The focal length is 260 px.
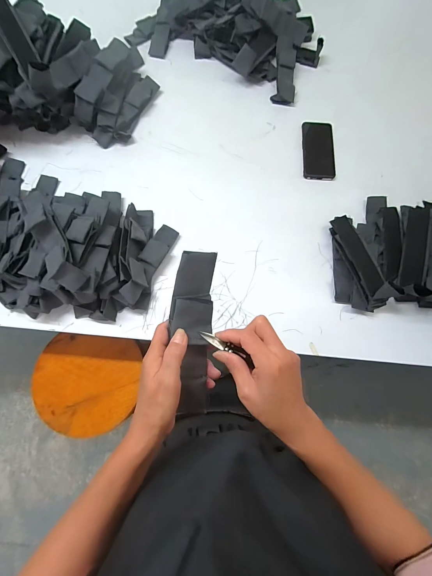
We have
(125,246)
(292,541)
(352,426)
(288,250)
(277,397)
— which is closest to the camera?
(292,541)

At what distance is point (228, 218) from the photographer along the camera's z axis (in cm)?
61.5

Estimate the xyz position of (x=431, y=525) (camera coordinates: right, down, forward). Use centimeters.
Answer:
(93.8, 103.5, 111.9)

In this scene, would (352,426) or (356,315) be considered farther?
(352,426)

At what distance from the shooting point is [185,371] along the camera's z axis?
0.984 feet

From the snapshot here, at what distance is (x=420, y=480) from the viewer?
115.5 cm

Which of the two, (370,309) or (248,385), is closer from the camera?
(248,385)

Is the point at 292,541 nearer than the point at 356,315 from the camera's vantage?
Yes

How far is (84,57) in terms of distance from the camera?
0.60m

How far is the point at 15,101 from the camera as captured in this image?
0.55m

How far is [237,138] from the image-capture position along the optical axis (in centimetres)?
67.6

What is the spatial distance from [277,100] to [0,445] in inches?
74.05

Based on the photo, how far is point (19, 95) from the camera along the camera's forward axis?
53.8 cm

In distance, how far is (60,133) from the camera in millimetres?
673

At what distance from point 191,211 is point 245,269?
0.20m

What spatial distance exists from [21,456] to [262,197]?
160.4cm

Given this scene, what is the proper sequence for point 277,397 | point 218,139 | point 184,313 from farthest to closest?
1. point 218,139
2. point 184,313
3. point 277,397

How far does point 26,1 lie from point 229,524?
3.082ft

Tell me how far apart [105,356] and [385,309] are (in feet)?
2.25

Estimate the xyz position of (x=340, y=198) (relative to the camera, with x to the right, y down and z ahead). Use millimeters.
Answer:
(298, -214, 616)

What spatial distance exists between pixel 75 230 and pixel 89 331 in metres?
0.21

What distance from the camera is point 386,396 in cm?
122.4

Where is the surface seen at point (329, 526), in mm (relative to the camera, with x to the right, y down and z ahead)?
(92, 193, 208)
